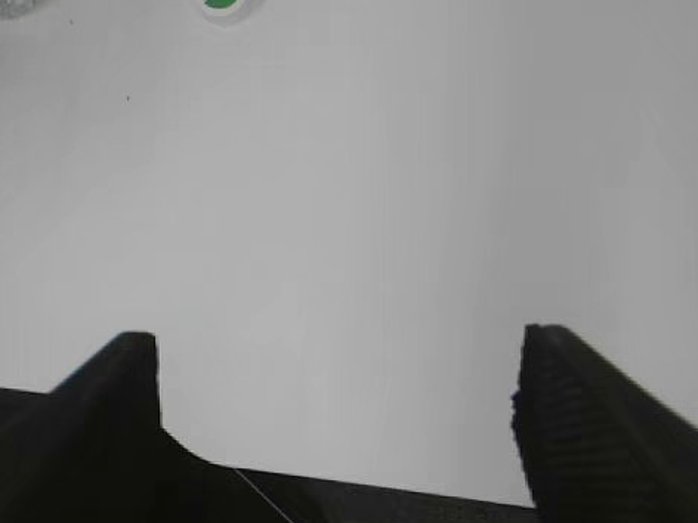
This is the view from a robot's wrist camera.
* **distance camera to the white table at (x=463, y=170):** 38.8cm
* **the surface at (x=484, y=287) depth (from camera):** 38.0cm
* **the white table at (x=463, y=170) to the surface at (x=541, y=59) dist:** 7.6cm
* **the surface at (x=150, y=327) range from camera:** 38.3cm
